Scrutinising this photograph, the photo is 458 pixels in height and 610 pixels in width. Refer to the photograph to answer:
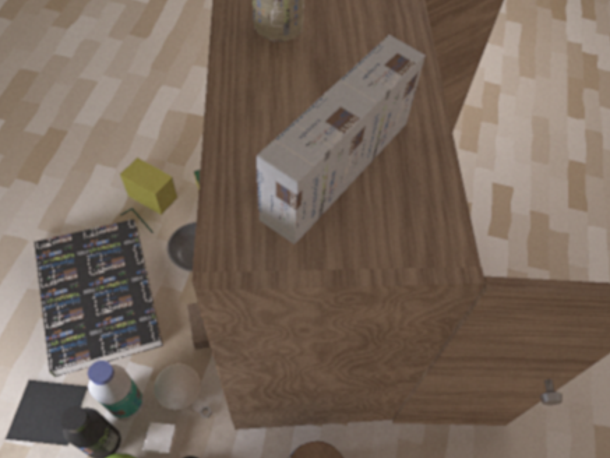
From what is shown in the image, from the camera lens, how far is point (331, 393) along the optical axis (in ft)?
2.479

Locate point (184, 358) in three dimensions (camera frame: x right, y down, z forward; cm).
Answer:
(-19.0, 20.7, 95.6)

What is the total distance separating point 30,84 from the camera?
4.085 ft

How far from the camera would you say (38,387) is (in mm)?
924

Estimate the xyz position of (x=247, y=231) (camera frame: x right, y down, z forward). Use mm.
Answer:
(-48, 2, 507)

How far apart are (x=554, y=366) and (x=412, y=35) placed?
1.375 feet

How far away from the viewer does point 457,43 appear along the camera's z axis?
0.829 m

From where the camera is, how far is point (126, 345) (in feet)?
3.077

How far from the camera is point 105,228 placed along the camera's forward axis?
3.433 feet

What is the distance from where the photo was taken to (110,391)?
801mm

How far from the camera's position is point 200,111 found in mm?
1230

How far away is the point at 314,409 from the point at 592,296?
45.8 centimetres

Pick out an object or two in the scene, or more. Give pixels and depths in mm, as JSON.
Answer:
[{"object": "block", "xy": [148, 186], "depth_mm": 1046}, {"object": "tile", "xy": [43, 412], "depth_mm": 905}]

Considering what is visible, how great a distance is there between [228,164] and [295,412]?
0.436 metres
